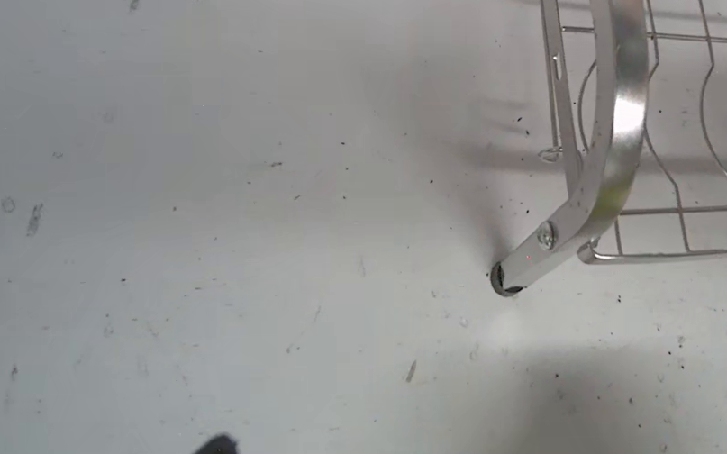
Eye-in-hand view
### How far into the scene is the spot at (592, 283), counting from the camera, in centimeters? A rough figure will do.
30 centimeters

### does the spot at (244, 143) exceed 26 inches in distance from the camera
no

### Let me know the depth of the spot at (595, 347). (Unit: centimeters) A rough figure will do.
29 centimeters

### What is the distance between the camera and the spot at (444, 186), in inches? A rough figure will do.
12 inches

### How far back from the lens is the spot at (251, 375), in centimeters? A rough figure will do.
28 centimeters

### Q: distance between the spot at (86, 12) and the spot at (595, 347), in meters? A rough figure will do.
0.27 meters

